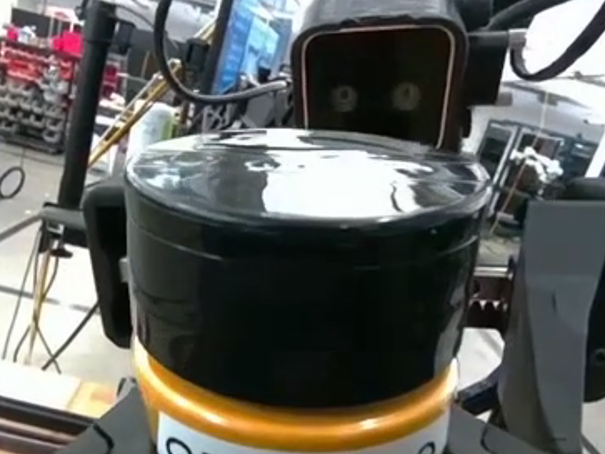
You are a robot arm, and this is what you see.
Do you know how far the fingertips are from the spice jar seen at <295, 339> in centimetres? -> 5.9 cm
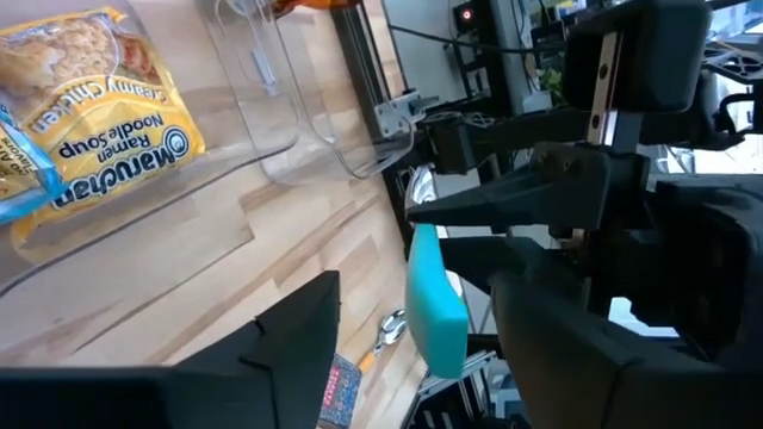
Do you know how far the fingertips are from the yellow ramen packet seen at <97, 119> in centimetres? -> 22.5 cm
